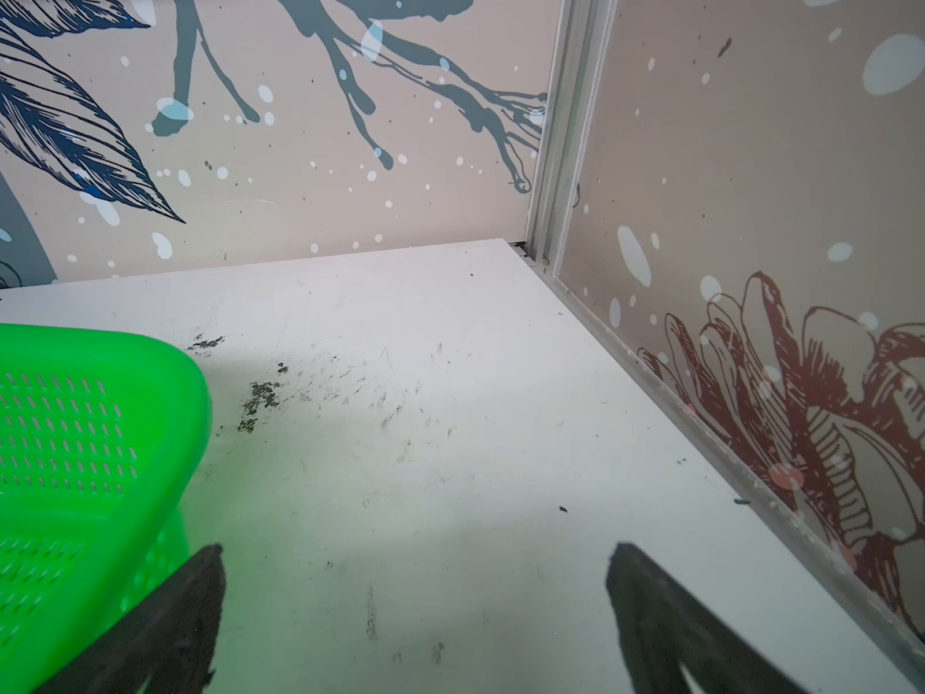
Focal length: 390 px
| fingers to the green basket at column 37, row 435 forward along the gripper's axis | 9.2 centimetres |
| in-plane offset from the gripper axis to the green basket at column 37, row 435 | 19.5 centimetres to the left and 3.9 centimetres down |
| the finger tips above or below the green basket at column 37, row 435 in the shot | below |
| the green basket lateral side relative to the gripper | left |
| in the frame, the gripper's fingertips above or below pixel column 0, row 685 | above |
